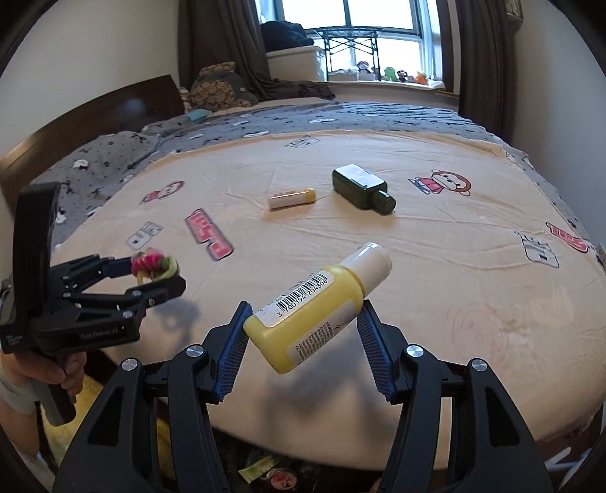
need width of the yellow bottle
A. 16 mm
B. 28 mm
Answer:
B
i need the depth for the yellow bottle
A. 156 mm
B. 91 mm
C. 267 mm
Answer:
B
